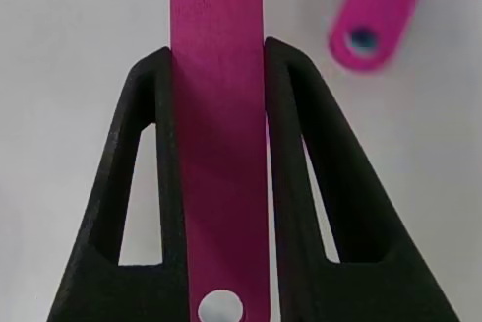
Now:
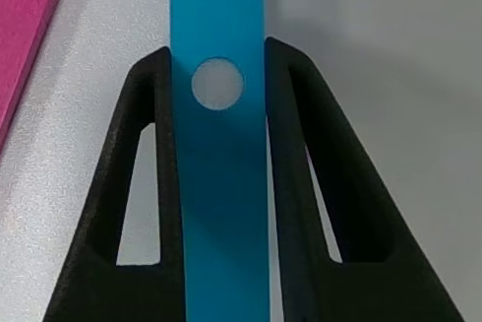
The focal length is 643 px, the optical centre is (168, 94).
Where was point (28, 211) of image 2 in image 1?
out of view
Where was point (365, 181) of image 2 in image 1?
on the gripper
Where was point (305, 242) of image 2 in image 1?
on the gripper
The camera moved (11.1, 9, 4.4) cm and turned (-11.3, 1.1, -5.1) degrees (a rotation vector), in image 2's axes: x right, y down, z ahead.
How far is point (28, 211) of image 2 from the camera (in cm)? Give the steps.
In image 1: out of view, so can't triangulate
Depth ~ 14.6 cm
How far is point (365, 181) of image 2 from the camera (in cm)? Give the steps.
In image 1: it moves with the camera, so can't triangulate
Depth ~ 9.6 cm
